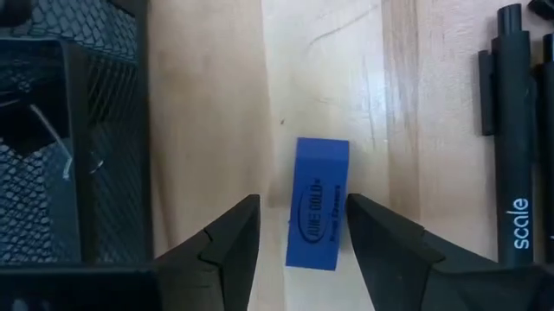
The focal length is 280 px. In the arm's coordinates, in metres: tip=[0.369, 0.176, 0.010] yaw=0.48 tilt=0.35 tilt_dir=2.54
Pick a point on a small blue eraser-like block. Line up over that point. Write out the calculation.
Small blue eraser-like block: pixel (319, 203)
Spot straight below the gripper: (305, 207)
Offset right in the image ≈ 0.006 m
Offset up in the image ≈ 0.003 m
Image right, in the arm's axes = (cos(yaw), sin(yaw)) = (cos(0.48), sin(0.48)) = (0.887, 0.462)
Image up, in the arm's axes = (-sin(yaw), cos(yaw)) = (-0.462, 0.887)
Move = offset right × image right + offset up × image up = 0.006 × (0.887, 0.462) + 0.003 × (-0.462, 0.887) = (0.004, 0.005) m
Target = tip + move = (0.369, 0.176) + (0.004, 0.005) = (0.373, 0.181) m
Distance to move = √(0.004² + 0.005²) = 0.006 m
Lined up already (within 0.02 m)? 0.006 < 0.02, so yes
